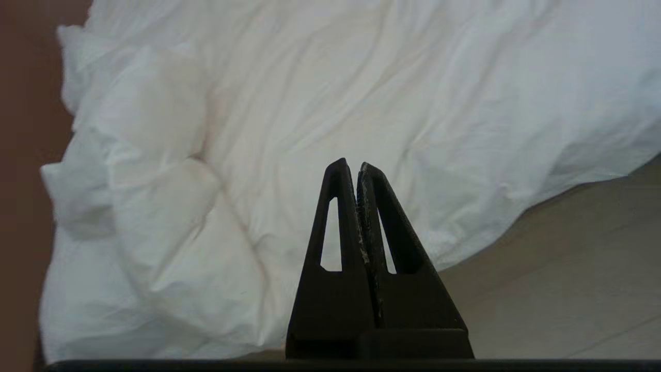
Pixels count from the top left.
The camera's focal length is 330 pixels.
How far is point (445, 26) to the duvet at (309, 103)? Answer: Approximately 25 cm.
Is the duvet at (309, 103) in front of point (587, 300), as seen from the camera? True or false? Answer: True
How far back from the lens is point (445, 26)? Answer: Around 53 cm.
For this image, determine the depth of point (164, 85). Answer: It's roughly 49 cm from the lens.
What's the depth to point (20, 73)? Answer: 164 cm from the camera.
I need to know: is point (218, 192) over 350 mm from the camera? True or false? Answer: True
